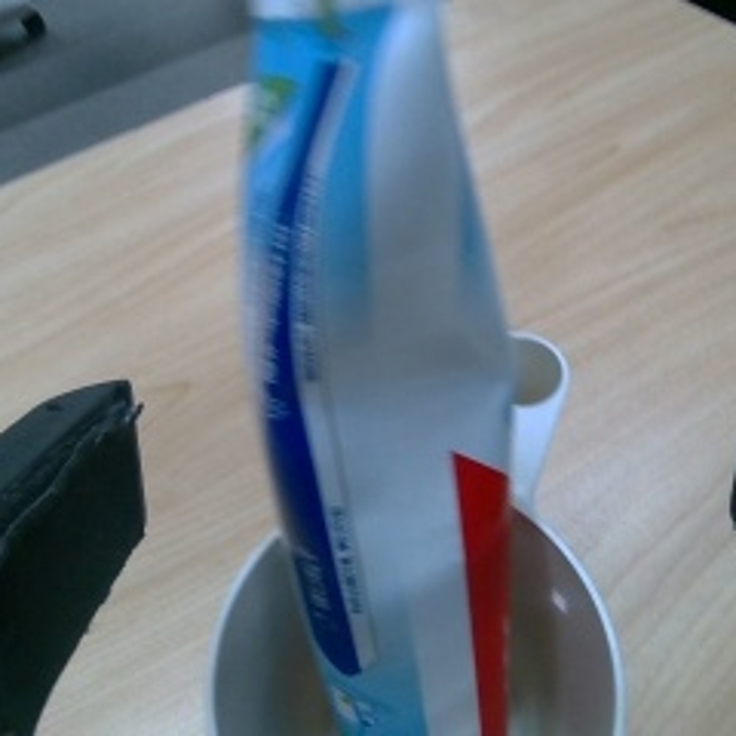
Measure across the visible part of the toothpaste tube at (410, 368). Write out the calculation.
Real size: about 4.4 cm
Edge pixels: (253, 368), (510, 368)
Size in pixels = 510 - 253 = 257 px
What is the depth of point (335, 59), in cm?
9.1
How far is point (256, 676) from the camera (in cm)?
14.1
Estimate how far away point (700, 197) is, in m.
0.32
